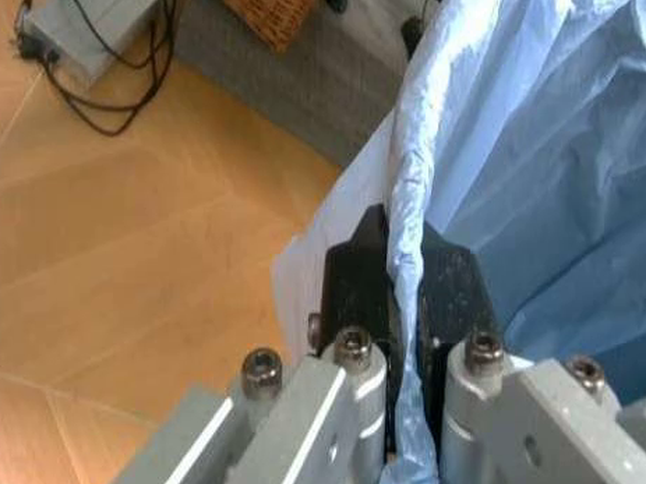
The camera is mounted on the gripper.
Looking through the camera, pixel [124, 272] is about 82.1 centimeters away.
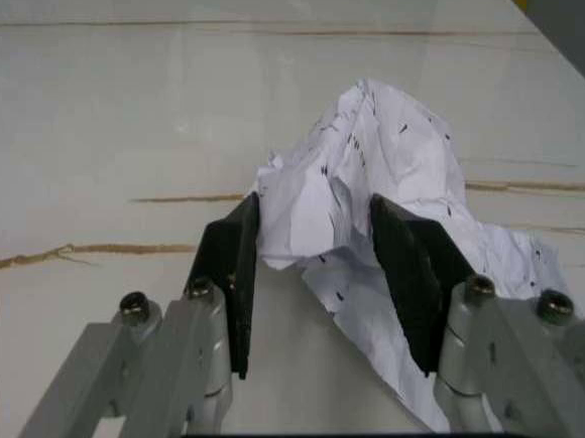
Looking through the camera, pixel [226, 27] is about 33.4 centimeters away.
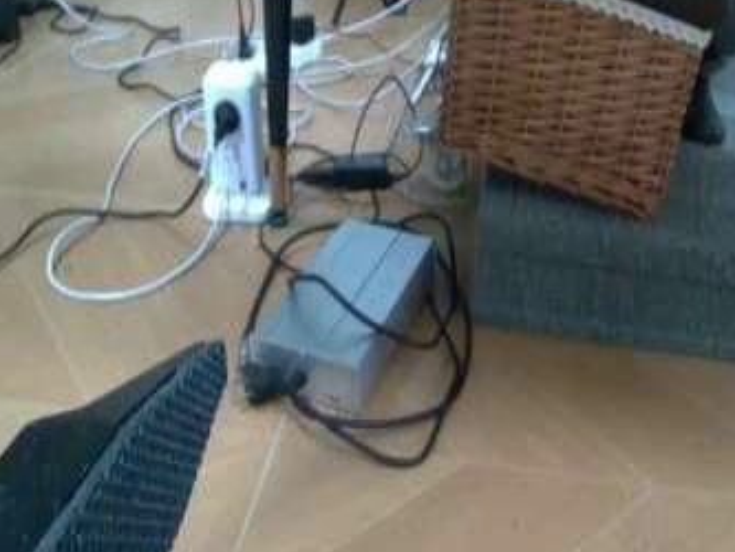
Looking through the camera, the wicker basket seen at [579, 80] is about 81.2 centimeters away.
